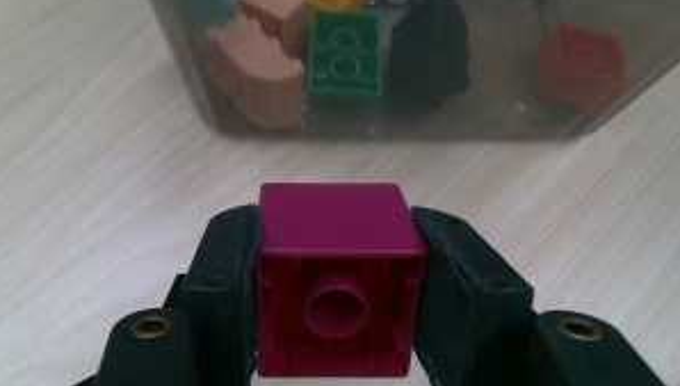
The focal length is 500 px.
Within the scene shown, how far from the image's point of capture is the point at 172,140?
232mm

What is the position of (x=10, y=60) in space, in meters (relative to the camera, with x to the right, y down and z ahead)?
(-0.172, -0.070, 0.247)

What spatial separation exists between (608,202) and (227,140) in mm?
177

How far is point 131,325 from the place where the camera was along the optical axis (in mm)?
69

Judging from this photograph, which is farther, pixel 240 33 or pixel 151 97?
pixel 151 97

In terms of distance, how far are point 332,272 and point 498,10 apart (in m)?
0.112

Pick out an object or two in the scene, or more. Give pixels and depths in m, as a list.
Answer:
- magenta brick (334,282): 0.093 m

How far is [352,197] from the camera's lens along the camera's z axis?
0.411ft

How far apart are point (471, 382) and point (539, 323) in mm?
15

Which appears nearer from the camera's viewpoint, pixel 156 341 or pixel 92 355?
pixel 156 341

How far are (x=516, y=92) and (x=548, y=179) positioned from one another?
5.3cm

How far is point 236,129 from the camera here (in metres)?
0.228

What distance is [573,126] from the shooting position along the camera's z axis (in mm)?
236

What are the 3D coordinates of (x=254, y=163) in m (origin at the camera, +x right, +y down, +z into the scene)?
(-0.040, -0.014, 0.230)

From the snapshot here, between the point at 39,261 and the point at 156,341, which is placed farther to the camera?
the point at 39,261

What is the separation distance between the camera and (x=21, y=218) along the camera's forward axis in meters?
0.206

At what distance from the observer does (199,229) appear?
8.33 inches

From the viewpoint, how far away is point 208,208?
216mm
